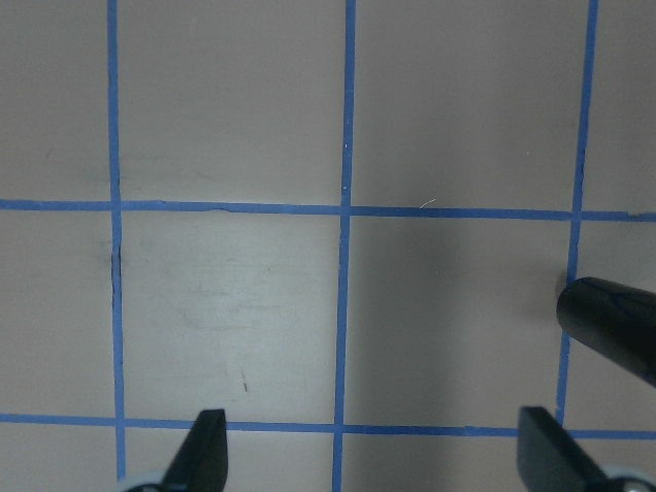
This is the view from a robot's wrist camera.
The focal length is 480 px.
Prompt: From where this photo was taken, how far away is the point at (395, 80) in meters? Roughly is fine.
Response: 0.49

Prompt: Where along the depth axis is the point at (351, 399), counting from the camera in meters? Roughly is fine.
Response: 0.52

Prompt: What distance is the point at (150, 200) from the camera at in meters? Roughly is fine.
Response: 0.50

